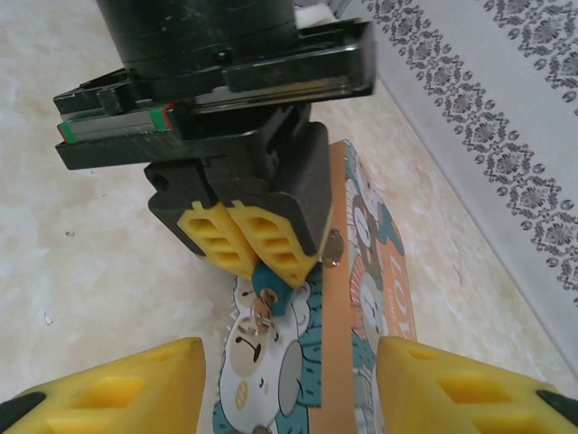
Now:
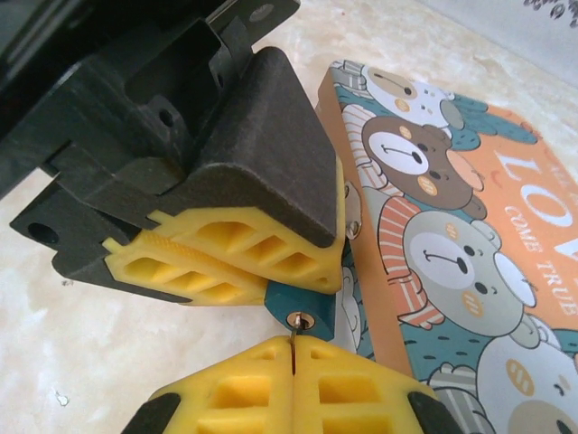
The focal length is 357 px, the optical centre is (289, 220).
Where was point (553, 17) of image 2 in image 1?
[476, 161]
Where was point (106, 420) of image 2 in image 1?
[76, 344]
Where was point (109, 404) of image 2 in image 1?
[81, 333]
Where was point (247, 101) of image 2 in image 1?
moved
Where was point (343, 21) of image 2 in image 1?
hidden
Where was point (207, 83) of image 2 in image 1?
moved
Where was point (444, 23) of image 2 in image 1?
[406, 130]
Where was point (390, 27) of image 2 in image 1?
[367, 117]
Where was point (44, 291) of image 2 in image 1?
[50, 234]
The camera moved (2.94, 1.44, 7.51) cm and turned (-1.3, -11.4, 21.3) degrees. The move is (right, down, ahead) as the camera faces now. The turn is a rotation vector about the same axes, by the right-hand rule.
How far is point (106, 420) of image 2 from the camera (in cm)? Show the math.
In image 1: (76, 344)
Lens distortion: small
Corrected for the turn = (76, 344) rotated by (1.3, 11.4, -21.3) degrees = (214, 376)
Parallax in x = 214 - 106 = 108 px
Pixels from centre = 214 - 289 = -75 px
Depth = (focal length * move right - pixels from centre * move ahead) / parallax = (357 * 2.94 - (-75) * 7.51) / 108 = (1049.58 - (-563.25)) / 108 = 1612.83 / 108 = 14.9 cm
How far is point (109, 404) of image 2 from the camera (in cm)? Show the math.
In image 1: (81, 333)
Lens distortion: small
Corrected for the turn = (81, 333) rotated by (1.3, 11.4, -21.3) degrees = (214, 366)
Parallax in x = 214 - 109 = 105 px
Pixels from centre = 214 - 289 = -75 px
Depth = (focal length * move right - pixels from centre * move ahead) / parallax = (357 * 2.94 - (-75) * 7.51) / 105 = (1049.58 - (-563.25)) / 105 = 1612.83 / 105 = 15.4 cm
